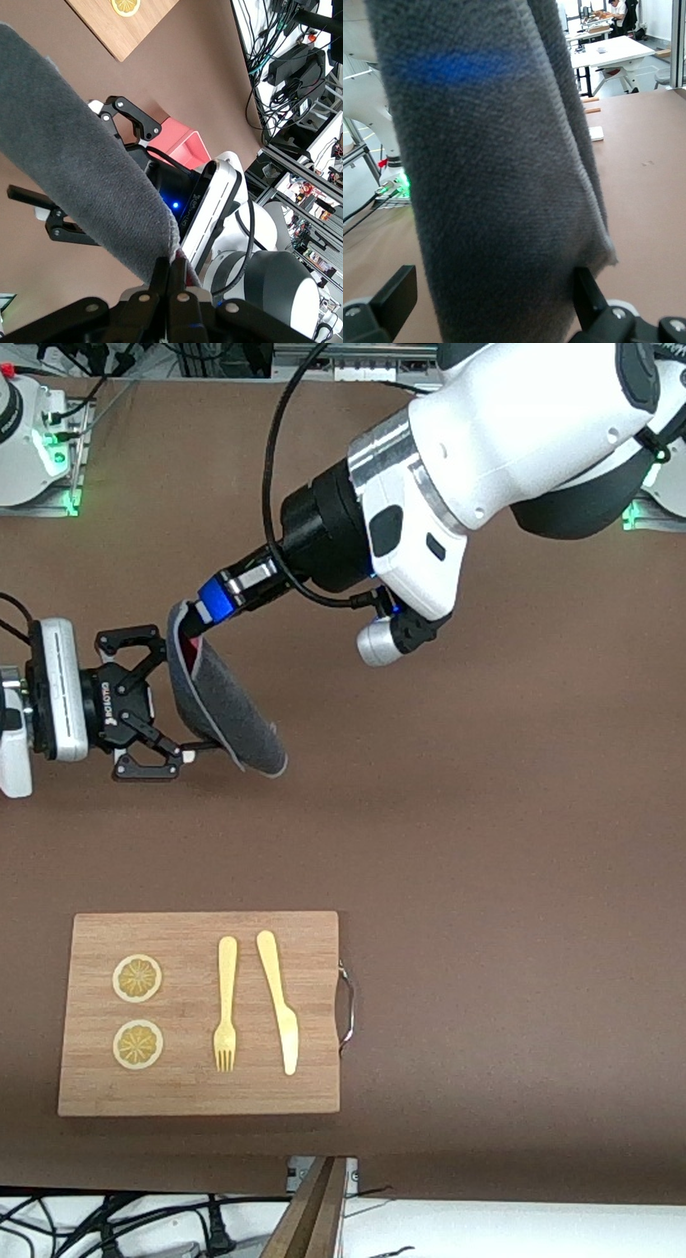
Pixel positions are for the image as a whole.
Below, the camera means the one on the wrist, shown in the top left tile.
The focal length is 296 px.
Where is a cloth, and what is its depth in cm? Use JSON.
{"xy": [50, 129], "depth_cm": 16.8}
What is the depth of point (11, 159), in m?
0.174
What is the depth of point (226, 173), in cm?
25.7
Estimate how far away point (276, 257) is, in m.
0.327
